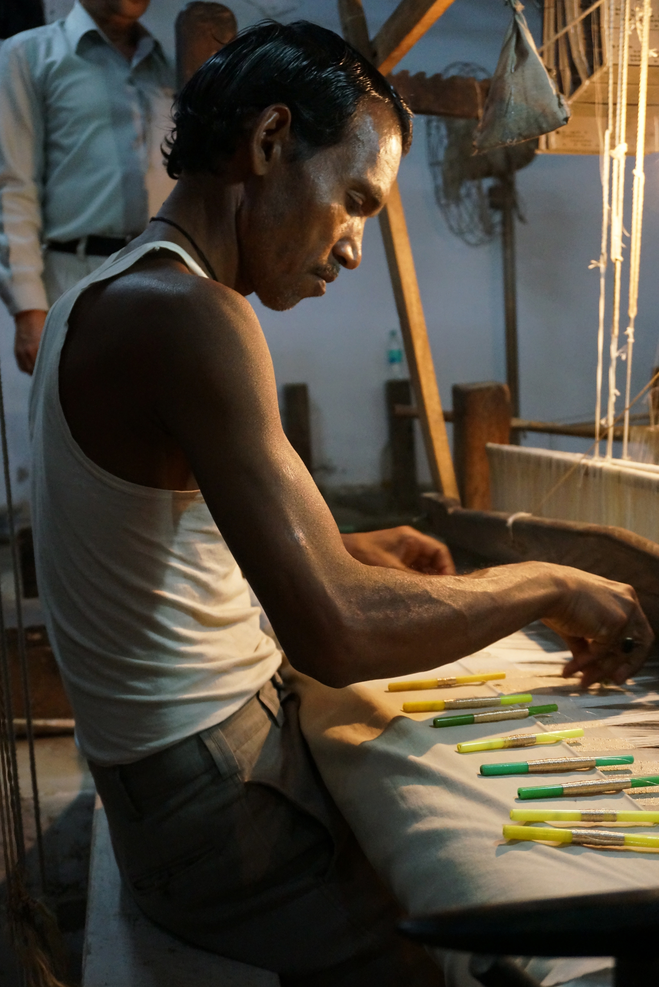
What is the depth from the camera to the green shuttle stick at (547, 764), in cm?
88.5
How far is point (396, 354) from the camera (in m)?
4.652
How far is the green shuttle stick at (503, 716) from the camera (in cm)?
103.7
